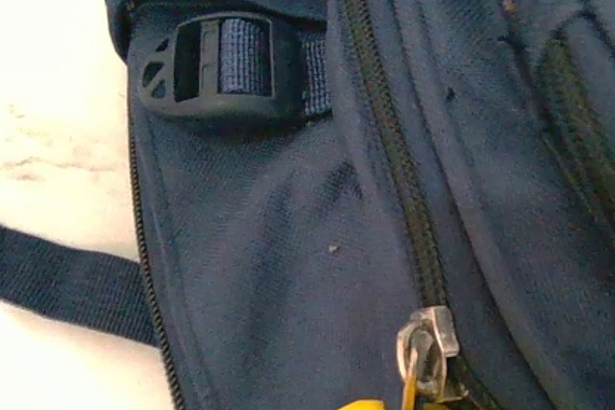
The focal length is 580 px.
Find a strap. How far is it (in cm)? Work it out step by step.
Pixel: (84, 288)
Opposite edges: (17, 305), (44, 241)
Span in pixels = sqrt((44 - 17)^2 + (305 - 241)^2) = 69 px
Real span ≈ 2.1 cm
Depth = focal length * real span / span in pixels = 580 * 2.1 / 69 = 17.7 cm
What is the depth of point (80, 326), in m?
0.181
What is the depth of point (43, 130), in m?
0.188
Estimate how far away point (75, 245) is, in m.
0.182
